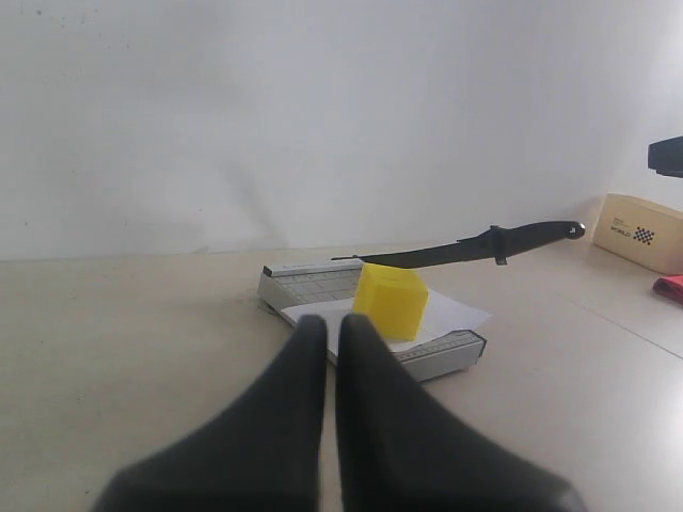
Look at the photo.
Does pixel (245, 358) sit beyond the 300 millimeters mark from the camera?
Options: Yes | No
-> Yes
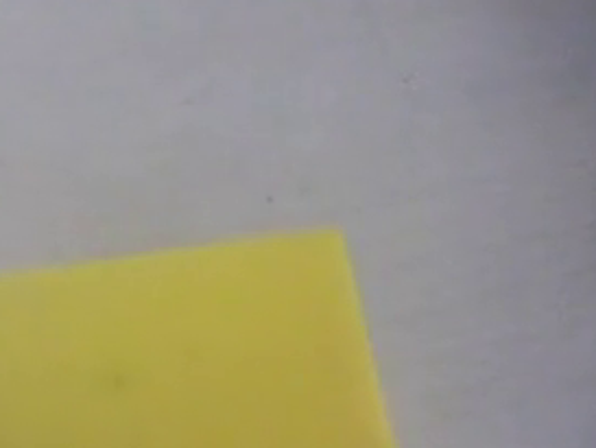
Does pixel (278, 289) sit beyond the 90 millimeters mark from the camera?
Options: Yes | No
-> Yes
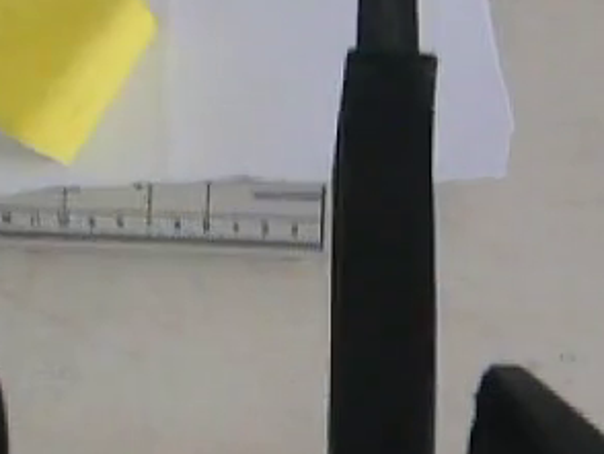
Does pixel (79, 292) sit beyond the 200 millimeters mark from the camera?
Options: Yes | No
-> Yes
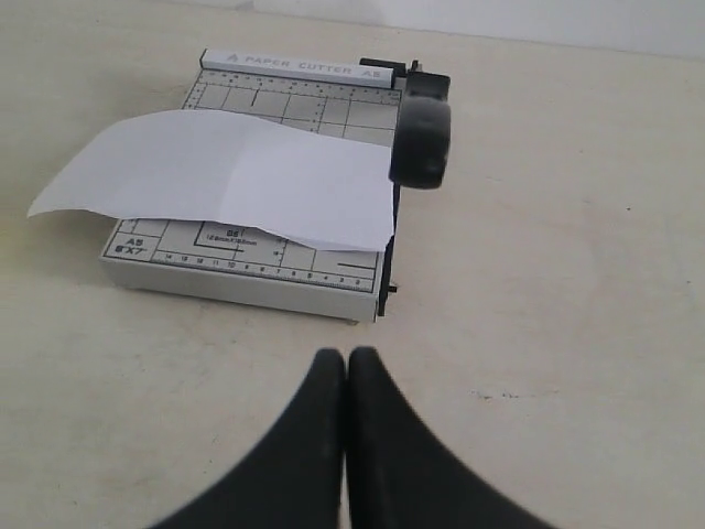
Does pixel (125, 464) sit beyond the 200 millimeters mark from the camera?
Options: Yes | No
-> Yes
